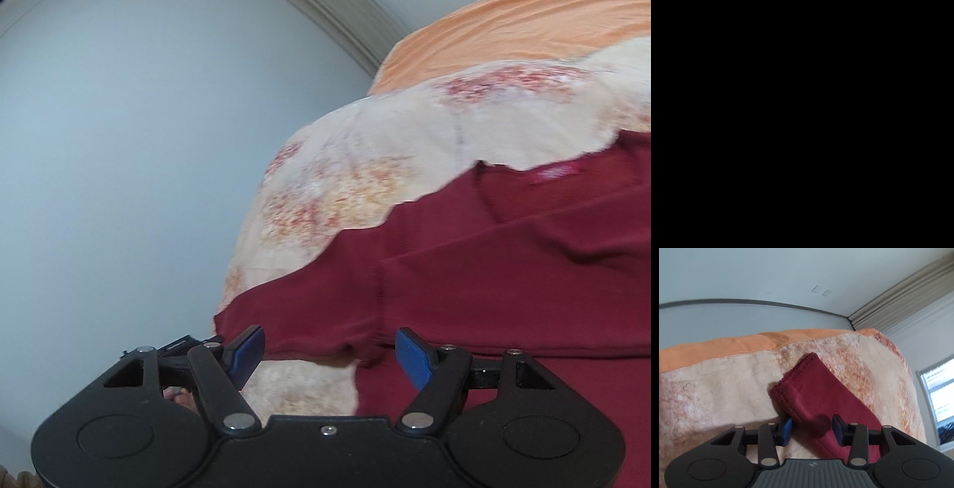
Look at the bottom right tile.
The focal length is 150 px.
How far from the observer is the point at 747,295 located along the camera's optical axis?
1.059m

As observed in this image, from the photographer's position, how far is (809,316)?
5.493 ft

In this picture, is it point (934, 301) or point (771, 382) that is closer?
point (771, 382)

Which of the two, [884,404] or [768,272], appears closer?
[884,404]

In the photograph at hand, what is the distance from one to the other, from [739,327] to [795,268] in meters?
0.614

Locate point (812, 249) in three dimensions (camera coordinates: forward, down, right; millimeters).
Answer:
(853, -859, 30)

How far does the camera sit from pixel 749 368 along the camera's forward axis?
5.39 inches

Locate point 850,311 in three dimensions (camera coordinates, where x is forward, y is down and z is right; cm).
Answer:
(225.5, -91.1, 68.3)

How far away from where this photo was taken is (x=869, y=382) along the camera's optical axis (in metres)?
0.241

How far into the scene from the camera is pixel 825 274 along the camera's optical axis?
3.930 ft

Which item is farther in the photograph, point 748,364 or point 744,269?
point 744,269

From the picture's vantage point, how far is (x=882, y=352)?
12.38 inches

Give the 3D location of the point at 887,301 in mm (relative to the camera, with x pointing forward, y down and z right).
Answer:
(2000, -1069, 1242)

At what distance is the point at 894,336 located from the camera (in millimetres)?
2120

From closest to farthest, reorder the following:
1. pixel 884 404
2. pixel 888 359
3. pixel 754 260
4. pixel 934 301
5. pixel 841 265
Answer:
1. pixel 884 404
2. pixel 888 359
3. pixel 754 260
4. pixel 841 265
5. pixel 934 301

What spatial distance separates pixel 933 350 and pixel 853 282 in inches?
64.96

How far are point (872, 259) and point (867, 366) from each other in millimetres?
1491

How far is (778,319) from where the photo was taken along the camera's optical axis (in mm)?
1313

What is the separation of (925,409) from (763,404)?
287.8 centimetres

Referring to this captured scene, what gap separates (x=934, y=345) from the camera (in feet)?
5.777

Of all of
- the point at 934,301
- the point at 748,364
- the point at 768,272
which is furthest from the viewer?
the point at 934,301

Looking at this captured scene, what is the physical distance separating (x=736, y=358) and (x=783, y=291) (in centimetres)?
128.5

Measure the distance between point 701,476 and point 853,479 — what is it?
0.063 m
